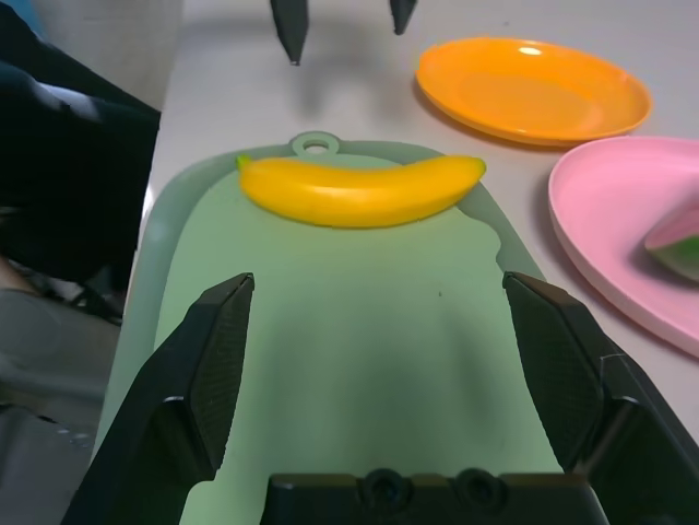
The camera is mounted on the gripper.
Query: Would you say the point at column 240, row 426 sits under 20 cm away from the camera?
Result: yes
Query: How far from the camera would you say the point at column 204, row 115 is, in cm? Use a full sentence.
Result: Looking through the camera, the point at column 204, row 115 is about 36.0 cm away.
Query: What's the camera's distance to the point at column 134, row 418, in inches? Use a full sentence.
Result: In this image, the depth of the point at column 134, row 418 is roughly 2.9 in.
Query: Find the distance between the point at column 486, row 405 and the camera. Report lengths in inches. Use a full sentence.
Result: The camera is separated from the point at column 486, row 405 by 7.1 in.
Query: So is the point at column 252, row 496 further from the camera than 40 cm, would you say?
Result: no
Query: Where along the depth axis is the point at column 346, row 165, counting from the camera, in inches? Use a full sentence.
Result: The point at column 346, row 165 is at a depth of 12.0 in.
